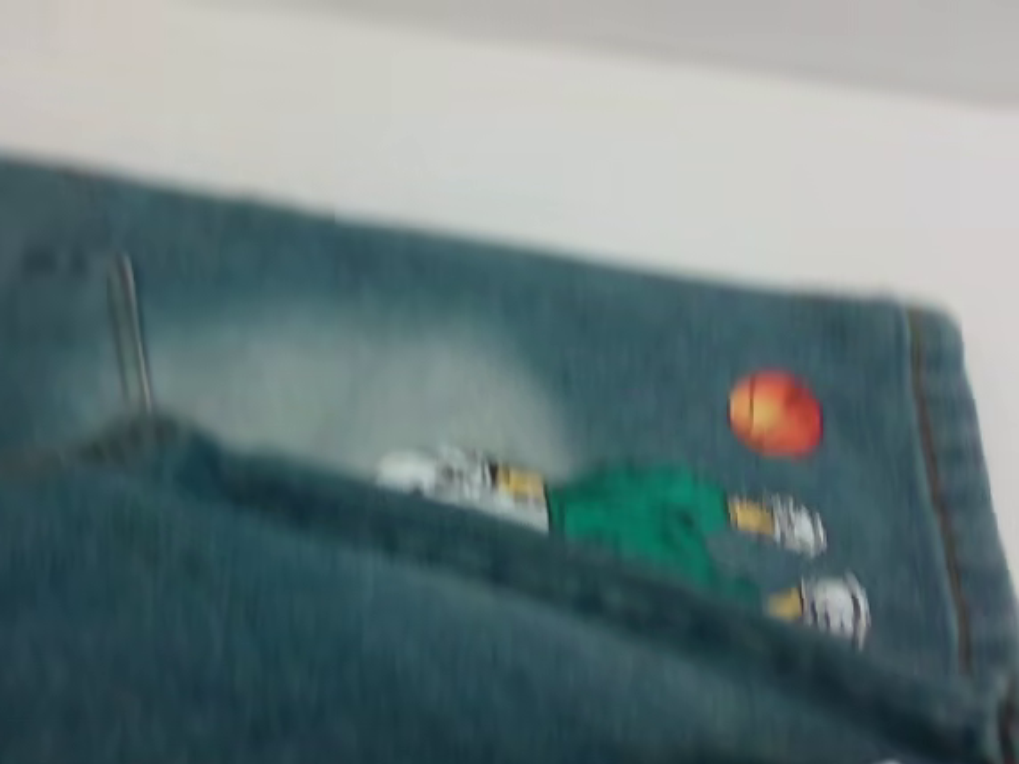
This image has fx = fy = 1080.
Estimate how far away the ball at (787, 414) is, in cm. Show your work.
Physical size: about 2.7 cm
Opposite edges: (729, 414), (820, 414)
Apparent size = 820 - 729 = 91 px
Distance = focal length * physical size / apparent size = 1080 * 2.7 / 91 = 32.0 cm
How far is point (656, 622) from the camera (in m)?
0.273
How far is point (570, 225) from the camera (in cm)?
37.4
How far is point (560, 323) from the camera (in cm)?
34.7
